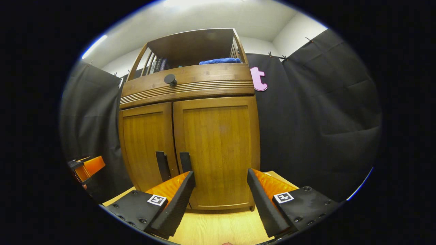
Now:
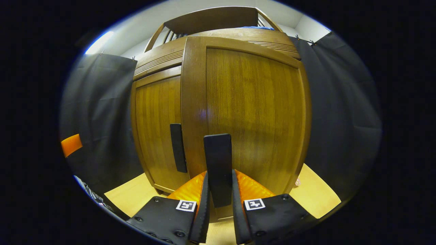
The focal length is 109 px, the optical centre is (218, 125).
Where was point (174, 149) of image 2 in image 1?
[160, 169]
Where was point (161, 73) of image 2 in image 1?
[144, 108]
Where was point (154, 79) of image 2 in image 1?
[139, 112]
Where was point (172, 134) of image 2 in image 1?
[158, 159]
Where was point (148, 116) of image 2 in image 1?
[136, 142]
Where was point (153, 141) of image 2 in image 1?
[141, 163]
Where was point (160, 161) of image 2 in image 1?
[148, 178]
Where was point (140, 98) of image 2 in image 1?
[127, 127]
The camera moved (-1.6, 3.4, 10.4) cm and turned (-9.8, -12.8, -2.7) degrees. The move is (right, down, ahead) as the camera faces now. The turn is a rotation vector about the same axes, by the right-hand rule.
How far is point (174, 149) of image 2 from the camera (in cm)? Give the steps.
Same point in image 1: (160, 169)
Lens distortion: too large to triangulate
Depth by eye ~ 25.0 cm
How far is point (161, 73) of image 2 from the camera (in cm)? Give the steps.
Same point in image 1: (144, 108)
Lens distortion: too large to triangulate
Depth by eye ~ 26.3 cm
